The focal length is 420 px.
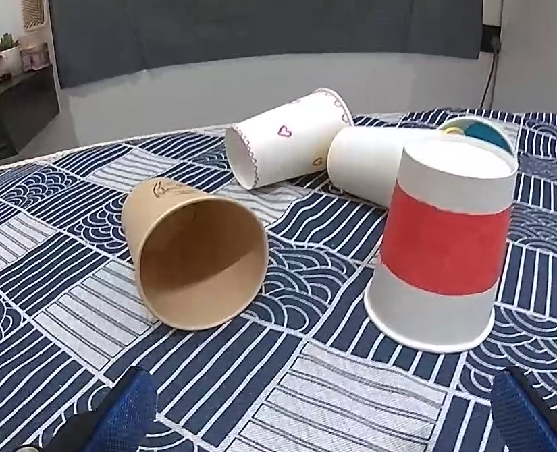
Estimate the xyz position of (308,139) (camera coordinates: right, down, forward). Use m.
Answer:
(0.023, -0.068, 0.319)

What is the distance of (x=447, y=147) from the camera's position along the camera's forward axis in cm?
17.6

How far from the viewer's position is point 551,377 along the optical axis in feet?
0.537

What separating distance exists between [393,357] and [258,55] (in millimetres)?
940

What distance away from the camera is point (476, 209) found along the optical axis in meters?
0.155

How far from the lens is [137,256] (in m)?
0.178

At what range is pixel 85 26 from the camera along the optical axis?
869 millimetres

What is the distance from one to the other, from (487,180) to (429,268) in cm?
4.7

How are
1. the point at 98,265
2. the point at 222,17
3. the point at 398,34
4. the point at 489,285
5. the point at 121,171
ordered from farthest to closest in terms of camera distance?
the point at 398,34
the point at 222,17
the point at 121,171
the point at 98,265
the point at 489,285

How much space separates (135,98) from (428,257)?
38.91 inches

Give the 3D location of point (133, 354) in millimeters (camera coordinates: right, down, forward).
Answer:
(-75, 63, 194)

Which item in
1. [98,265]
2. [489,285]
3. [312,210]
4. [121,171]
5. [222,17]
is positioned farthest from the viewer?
[222,17]

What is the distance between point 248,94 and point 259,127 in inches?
30.31

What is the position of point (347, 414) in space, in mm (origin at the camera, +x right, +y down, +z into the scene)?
(28, 79, 161)

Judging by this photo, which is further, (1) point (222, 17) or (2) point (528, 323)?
(1) point (222, 17)

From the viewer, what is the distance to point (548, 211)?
30.4 cm

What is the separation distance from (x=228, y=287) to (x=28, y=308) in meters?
0.134

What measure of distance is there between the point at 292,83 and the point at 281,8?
0.661ft

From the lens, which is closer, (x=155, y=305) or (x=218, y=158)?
(x=155, y=305)

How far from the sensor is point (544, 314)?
0.660 ft

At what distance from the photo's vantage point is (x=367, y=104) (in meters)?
1.094

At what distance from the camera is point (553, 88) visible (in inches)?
33.75

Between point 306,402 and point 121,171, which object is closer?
point 306,402
